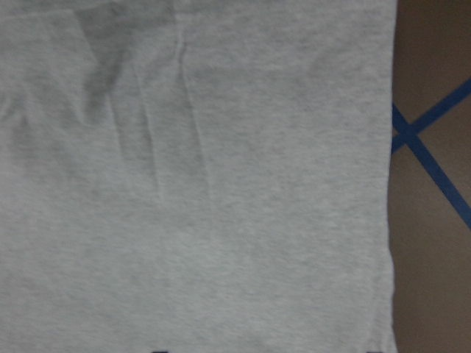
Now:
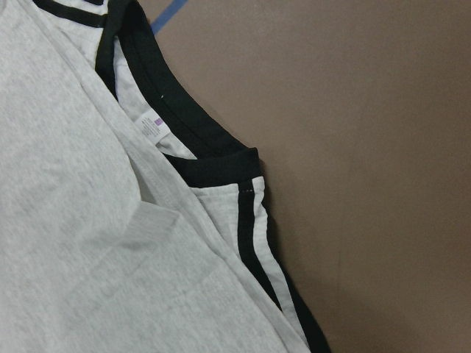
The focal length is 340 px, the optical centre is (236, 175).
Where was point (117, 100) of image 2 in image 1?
out of view
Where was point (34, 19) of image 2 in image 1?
out of view
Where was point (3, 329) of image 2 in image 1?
out of view
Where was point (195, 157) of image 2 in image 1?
out of view
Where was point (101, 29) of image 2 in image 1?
out of view
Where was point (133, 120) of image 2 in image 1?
out of view
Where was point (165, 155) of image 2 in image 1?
out of view
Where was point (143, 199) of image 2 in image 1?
out of view
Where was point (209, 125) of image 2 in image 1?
out of view
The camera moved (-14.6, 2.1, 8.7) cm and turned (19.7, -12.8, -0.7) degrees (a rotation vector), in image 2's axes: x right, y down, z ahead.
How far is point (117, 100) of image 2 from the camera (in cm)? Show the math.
In image 1: out of view, so can't triangulate
Depth by eye ≈ 27.3 cm
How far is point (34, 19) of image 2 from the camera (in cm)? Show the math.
In image 1: out of view, so can't triangulate
Depth by eye ≈ 30.8 cm
